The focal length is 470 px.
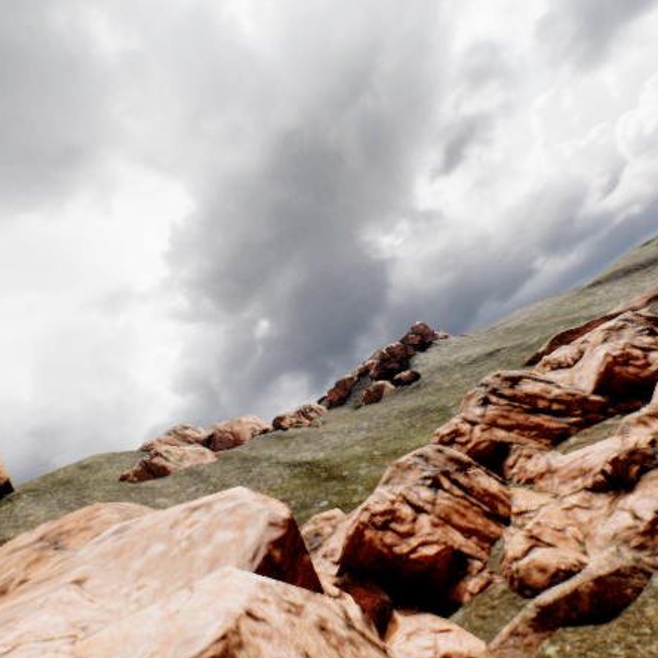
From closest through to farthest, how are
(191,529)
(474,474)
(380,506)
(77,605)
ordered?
(77,605) → (191,529) → (380,506) → (474,474)

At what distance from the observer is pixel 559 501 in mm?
33755

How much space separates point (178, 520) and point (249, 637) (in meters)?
9.33

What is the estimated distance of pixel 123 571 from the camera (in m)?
15.0

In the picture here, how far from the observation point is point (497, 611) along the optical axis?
2702 cm

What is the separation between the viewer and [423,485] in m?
36.2

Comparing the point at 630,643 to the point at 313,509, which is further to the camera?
the point at 313,509

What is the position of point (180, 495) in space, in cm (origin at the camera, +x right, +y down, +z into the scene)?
(-2318, 2602, 7205)

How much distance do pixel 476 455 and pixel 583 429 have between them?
9.80 m

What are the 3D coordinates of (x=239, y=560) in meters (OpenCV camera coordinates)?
(-2.67, 6.87, 13.76)

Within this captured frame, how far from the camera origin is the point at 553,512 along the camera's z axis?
108 ft

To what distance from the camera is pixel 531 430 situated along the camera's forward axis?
4523 centimetres

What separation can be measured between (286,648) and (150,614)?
271 centimetres

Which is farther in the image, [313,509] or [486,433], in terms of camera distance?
[313,509]

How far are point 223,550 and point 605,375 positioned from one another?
43896 mm

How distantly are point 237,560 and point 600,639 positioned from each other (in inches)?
748

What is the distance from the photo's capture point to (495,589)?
94.5ft

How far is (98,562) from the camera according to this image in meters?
15.9

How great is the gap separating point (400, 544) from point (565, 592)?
406 inches

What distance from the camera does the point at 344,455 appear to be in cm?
6630

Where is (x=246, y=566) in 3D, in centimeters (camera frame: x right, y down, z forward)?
(-244, 701, 1369)

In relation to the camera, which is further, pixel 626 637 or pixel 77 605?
pixel 626 637

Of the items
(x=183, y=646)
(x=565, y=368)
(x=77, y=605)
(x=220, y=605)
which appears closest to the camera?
(x=183, y=646)
